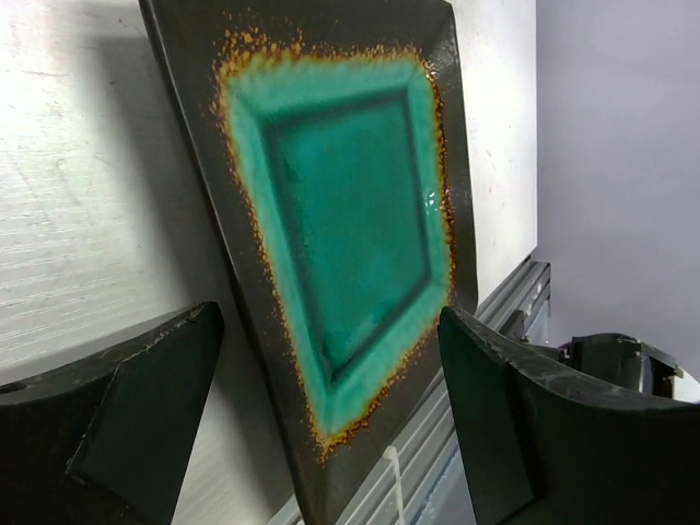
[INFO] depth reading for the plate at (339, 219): 196 millimeters
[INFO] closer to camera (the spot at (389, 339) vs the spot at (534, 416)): The spot at (534, 416)
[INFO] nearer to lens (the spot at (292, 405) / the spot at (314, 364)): The spot at (292, 405)
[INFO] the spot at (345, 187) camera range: 198 millimeters
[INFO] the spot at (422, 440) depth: 323 millimeters
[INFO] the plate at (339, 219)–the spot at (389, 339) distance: 81 millimeters
